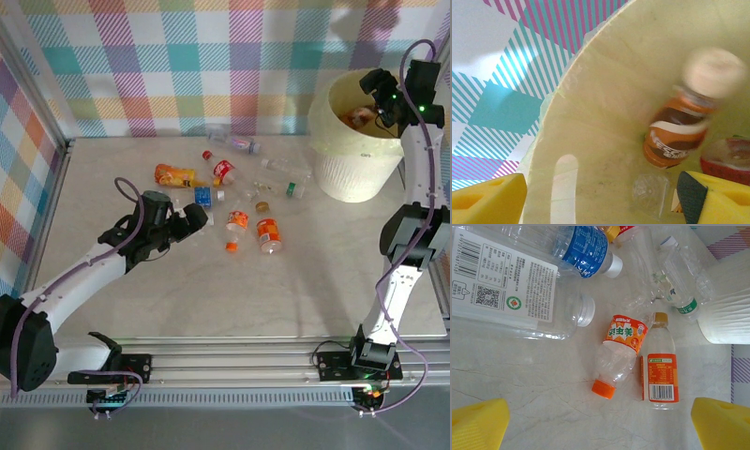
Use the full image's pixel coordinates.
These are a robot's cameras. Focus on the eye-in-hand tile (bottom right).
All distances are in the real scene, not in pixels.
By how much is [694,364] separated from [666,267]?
10.34 inches

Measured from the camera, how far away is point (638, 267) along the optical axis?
0.304 meters

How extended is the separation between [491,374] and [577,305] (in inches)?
4.57

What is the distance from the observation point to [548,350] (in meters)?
0.229

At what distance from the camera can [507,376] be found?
0.199 m

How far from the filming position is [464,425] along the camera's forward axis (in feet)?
0.212

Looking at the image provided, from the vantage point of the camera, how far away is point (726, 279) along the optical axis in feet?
1.351

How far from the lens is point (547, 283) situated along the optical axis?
7.16 inches

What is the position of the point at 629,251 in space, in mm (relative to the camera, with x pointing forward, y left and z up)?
(304, -52, 146)

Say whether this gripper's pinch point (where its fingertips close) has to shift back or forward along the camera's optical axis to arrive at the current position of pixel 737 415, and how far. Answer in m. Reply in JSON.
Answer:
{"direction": "back", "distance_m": 0.023}

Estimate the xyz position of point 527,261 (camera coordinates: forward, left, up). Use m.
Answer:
(0.169, 0.066, 0.072)

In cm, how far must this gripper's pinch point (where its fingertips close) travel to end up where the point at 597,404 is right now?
18.6

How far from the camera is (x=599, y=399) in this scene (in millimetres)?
272

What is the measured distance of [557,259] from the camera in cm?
18.9

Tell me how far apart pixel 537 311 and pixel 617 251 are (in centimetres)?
21.1

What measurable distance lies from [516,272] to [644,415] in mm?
300

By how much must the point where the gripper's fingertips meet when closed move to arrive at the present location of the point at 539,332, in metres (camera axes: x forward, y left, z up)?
(0.081, 0.057, 0.041)

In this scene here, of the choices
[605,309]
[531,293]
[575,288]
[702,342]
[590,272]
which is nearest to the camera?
[531,293]

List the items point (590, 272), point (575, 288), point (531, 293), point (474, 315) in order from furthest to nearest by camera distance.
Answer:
point (590, 272)
point (575, 288)
point (531, 293)
point (474, 315)

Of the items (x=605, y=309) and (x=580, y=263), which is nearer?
(x=580, y=263)

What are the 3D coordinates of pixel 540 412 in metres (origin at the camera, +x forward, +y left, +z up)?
(0.218, 0.070, -0.088)

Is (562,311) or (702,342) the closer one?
(562,311)

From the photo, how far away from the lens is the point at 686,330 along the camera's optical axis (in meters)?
0.444

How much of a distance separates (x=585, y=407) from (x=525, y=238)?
21.6cm

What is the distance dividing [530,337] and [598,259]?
0.401 feet

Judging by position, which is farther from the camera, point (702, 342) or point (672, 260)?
point (702, 342)

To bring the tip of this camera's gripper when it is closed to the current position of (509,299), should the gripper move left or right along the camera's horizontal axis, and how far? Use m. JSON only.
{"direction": "left", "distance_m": 0.078}
